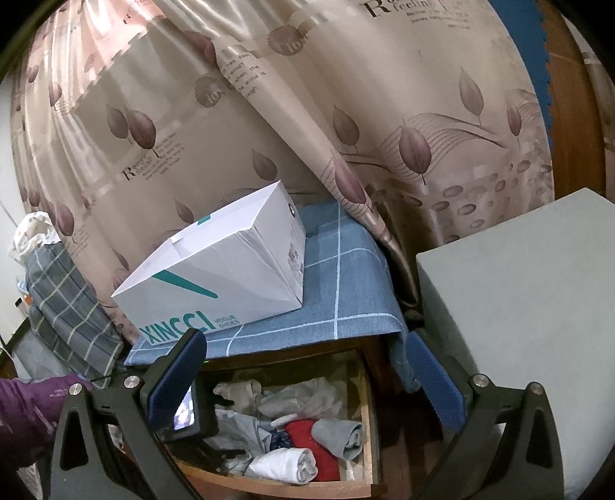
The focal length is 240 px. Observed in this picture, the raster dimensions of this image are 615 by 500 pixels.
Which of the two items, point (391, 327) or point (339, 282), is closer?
point (391, 327)

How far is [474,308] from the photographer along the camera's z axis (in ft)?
0.638

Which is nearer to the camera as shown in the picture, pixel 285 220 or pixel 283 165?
pixel 285 220

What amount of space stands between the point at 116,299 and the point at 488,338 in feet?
1.582

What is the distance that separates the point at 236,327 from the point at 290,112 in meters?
0.322

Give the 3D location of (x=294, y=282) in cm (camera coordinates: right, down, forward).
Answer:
(-1.5, 2.5, 27.7)

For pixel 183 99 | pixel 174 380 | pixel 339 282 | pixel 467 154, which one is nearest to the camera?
pixel 174 380

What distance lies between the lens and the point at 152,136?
46.1 centimetres

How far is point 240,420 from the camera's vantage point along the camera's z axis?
343 mm

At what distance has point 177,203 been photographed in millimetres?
601

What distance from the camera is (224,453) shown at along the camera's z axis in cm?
26.3

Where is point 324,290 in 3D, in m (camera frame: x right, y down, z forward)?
(0.021, 0.035, 0.277)

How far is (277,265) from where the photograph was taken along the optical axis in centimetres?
24.8

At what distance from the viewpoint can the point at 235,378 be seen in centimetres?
42.2

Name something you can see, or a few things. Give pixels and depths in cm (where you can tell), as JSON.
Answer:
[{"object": "checked pillow", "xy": [65, 300]}, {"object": "wooden drawer", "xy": [370, 408], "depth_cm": 28.0}, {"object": "grey-green block", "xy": [519, 300]}, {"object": "blue checked cloth", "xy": [346, 277], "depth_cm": 28.2}, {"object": "leaf-print curtain", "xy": [308, 96], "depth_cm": 38.9}, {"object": "white shoe box", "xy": [231, 265], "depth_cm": 24.1}]

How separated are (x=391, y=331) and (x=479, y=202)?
359 mm

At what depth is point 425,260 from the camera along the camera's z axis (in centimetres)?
29.1

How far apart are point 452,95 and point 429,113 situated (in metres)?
0.060
